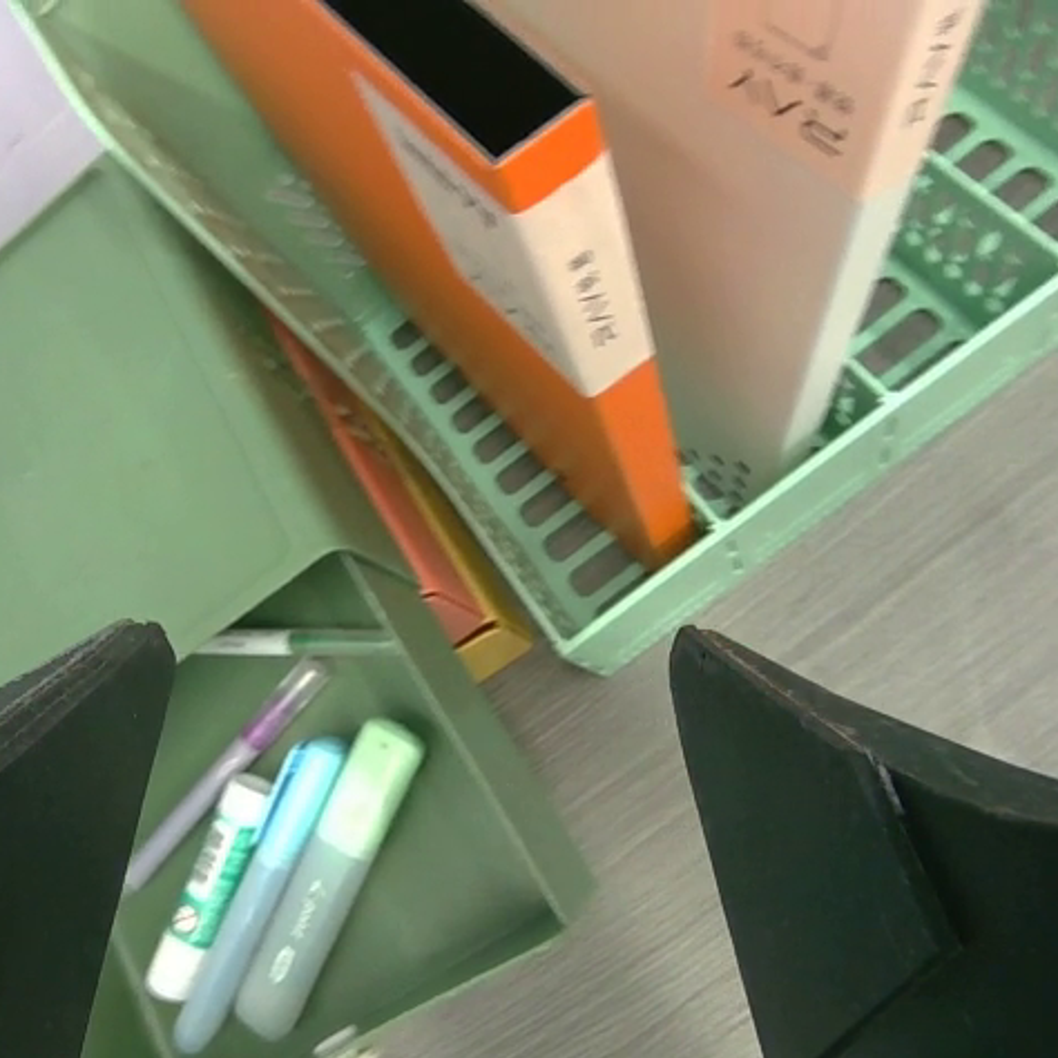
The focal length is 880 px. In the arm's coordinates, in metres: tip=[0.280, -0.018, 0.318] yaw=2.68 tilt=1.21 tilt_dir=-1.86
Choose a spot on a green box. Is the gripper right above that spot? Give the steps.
Green box: pixel (85, 447)
Where the gripper would land: (674, 748)
Error right in the picture ≈ -0.165 m
Error up in the picture ≈ 0.096 m
Picture right, in the arm's axes = (cos(yaw), sin(yaw)) = (cos(2.68), sin(2.68)) = (-0.895, 0.445)
Picture up, in the arm's axes = (-sin(yaw), cos(yaw)) = (-0.445, -0.895)
Move = error right * picture right + error up * picture up = -0.165 * (-0.895, 0.445) + 0.096 * (-0.445, -0.895) = (0.105, -0.159) m
Goal = tip + move = (0.280, -0.018) + (0.105, -0.159) = (0.385, -0.177) m
Distance to move = sqrt(0.105^2 + (-0.159)^2) = 0.191 m
Lined up (within 0.02 m)? 0.191 >= 0.02, so no
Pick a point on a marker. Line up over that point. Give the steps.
Marker: pixel (309, 675)
Where the gripper would land: (674, 748)
Error right in the picture ≈ -0.110 m
Error up in the picture ≈ 0.021 m
Picture right, in the arm's axes = (cos(yaw), sin(yaw)) = (cos(2.68), sin(2.68)) = (-0.895, 0.445)
Picture up, in the arm's axes = (-sin(yaw), cos(yaw)) = (-0.445, -0.895)
Move = error right * picture right + error up * picture up = -0.110 * (-0.895, 0.445) + 0.021 * (-0.445, -0.895) = (0.089, -0.068) m
Goal = tip + move = (0.280, -0.018) + (0.089, -0.068) = (0.369, -0.086) m
Distance to move = sqrt(0.089^2 + (-0.068)^2) = 0.112 m
Lined up already (within 0.02 m)? 0.112 >= 0.02, so no
